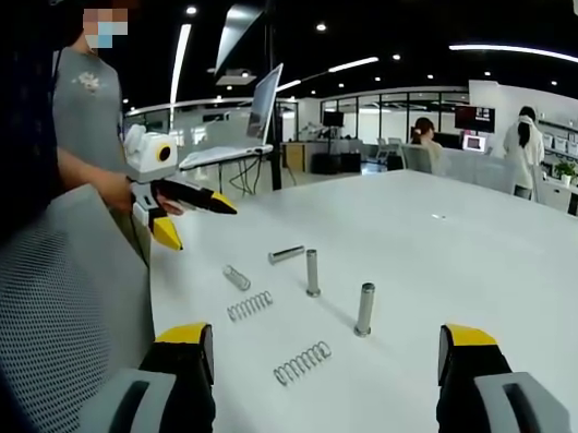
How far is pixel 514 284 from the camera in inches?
7.92

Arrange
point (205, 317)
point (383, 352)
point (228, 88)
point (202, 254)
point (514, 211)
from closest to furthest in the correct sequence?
point (383, 352)
point (205, 317)
point (202, 254)
point (514, 211)
point (228, 88)

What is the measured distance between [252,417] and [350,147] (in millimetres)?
5238

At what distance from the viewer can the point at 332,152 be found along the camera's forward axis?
4.845 m

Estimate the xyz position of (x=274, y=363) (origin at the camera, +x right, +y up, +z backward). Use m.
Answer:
(-0.017, -0.129, -0.173)

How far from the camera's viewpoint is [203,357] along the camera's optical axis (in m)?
0.082

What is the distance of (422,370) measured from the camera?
0.139m

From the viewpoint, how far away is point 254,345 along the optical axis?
19.6 cm

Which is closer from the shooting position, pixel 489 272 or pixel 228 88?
pixel 489 272

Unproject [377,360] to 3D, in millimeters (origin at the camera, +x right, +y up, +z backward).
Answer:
(74, -126, -162)

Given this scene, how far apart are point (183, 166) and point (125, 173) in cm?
28.0

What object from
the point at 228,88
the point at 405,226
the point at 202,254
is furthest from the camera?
the point at 228,88

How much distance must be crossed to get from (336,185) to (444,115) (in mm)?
4544

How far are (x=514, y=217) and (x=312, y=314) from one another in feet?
2.218

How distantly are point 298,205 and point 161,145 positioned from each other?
1.328 ft

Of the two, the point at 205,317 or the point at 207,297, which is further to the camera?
the point at 207,297

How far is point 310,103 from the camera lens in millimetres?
4949

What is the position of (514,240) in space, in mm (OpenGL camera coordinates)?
(480, -45, -316)

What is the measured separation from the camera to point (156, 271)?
13.16 inches

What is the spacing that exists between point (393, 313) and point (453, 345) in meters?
0.159

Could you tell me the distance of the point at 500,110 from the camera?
243.7cm

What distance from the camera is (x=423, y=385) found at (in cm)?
12.4

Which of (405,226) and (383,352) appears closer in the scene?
(383,352)
